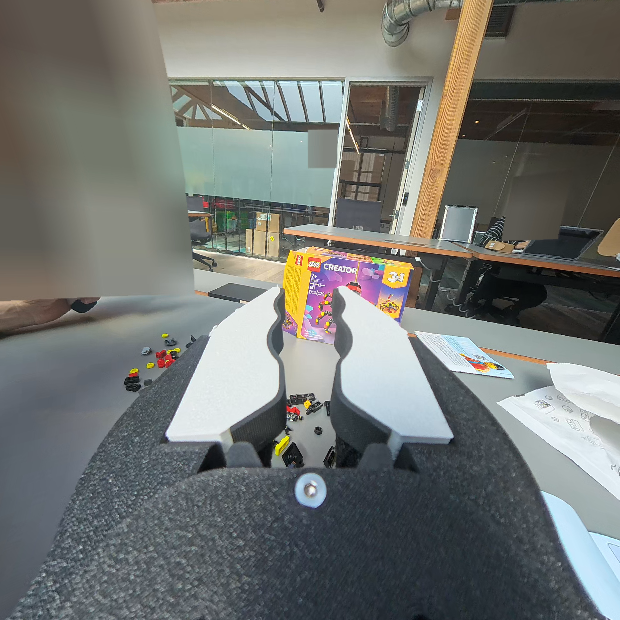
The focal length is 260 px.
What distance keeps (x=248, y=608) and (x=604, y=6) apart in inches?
188.93

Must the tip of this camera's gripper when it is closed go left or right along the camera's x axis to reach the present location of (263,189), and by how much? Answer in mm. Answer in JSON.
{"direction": "left", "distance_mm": 717}

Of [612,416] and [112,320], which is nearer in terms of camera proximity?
[612,416]

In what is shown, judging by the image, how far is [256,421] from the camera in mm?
66

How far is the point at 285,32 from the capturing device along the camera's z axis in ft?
10.399

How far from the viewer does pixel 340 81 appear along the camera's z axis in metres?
3.248

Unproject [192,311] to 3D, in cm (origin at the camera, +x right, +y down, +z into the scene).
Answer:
(-21.9, 0.2, 48.8)

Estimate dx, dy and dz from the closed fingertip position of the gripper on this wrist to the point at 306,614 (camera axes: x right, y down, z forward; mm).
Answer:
(0, 53, -107)

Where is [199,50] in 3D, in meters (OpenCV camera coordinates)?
(-1.477, -3.450, 3.463)

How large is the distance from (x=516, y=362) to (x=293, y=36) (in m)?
4.400

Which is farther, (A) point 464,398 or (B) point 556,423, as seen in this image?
(B) point 556,423

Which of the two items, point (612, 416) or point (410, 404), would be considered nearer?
point (410, 404)

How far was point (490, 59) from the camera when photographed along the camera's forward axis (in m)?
2.799

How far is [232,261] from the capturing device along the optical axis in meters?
4.060

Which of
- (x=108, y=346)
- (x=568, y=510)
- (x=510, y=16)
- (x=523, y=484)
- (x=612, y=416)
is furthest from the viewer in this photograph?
(x=510, y=16)

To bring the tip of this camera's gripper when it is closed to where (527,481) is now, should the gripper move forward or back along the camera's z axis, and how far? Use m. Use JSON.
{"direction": "back", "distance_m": 0.089}

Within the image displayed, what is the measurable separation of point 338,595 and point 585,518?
0.983 feet

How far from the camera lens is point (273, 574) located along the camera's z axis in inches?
1.56

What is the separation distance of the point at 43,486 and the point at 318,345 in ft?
1.043

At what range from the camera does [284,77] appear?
3339mm

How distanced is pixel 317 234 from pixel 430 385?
5.729ft

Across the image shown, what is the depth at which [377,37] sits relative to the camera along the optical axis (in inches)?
117.10

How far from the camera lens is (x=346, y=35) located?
3.040 metres

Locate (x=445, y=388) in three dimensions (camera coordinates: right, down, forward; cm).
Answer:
(3.9, 2.3, 7.5)

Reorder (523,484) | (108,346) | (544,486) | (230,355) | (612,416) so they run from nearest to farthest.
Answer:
(523,484), (230,355), (544,486), (612,416), (108,346)

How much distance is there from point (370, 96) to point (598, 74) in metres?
2.300

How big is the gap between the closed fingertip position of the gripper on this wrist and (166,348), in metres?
0.308
